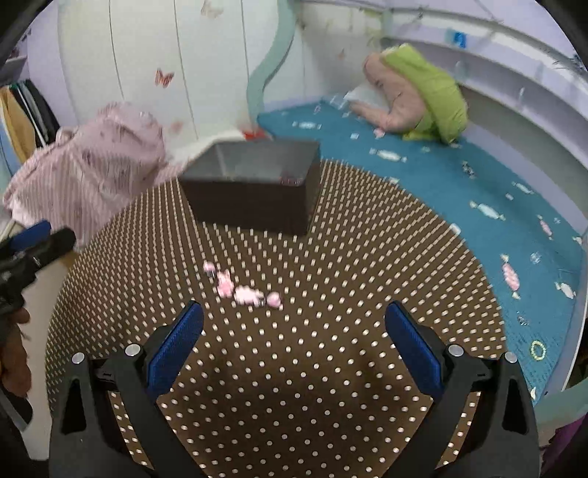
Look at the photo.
Q: Give the depth of the surface at 467,280 relative to the camera. I need it in centimetres.
A: 18.1
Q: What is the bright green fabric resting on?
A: The blue patterned bed
Q: Pick the farther one: the surface at 221,392 or the surface at 214,288.
A: surface at 214,288
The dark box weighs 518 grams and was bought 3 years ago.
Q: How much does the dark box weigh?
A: The dark box weighs 518 grams.
Q: How much extra distance from the camera does the point near 242,291 have compared with the counter near 331,368, in centimetres?
A: 4.4
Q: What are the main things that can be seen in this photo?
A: A polka-dot covered table, a dark open box, small pink and white pieces, a blue patterned bed with pink and green items on it, a pink dotted cloth, and black and blue gripper fingers.
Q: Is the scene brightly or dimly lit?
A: Brightly
Q: Of the surface at 426,335 and the surface at 265,282, which has the smaller depth?
A: surface at 426,335
